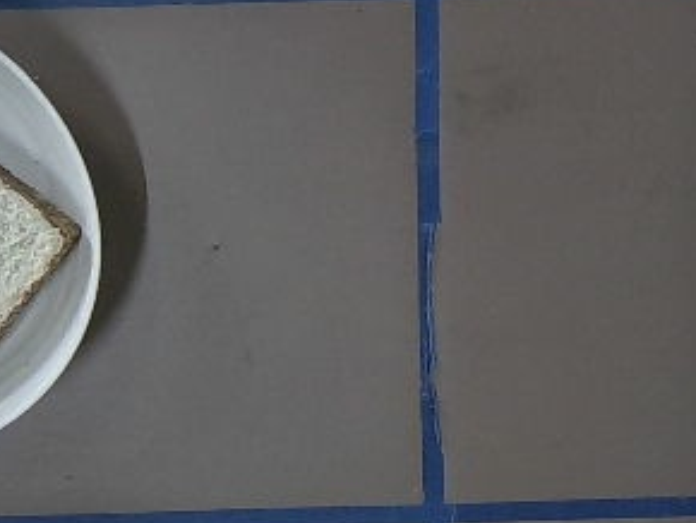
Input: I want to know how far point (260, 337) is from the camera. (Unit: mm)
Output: About 498 millimeters
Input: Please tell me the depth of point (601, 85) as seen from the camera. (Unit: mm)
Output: About 460 millimeters
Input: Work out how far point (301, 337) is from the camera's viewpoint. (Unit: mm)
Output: About 497 millimeters
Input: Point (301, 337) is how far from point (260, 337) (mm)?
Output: About 18 millimeters
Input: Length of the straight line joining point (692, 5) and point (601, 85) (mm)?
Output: About 49 millimeters
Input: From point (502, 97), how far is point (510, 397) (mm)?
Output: About 135 millimeters
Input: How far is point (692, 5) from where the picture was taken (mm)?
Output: About 450 millimeters
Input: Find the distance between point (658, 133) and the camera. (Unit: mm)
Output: About 465 millimeters
